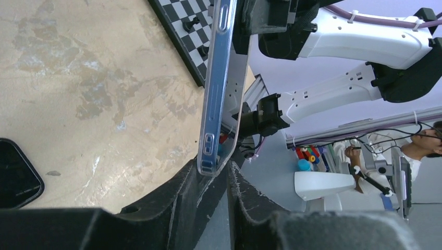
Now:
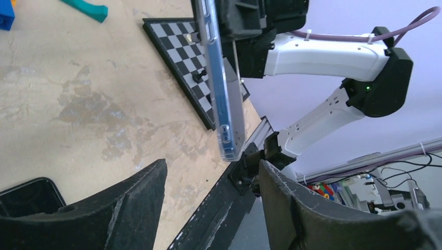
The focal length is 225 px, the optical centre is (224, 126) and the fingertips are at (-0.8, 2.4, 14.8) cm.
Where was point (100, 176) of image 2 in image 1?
[76, 137]
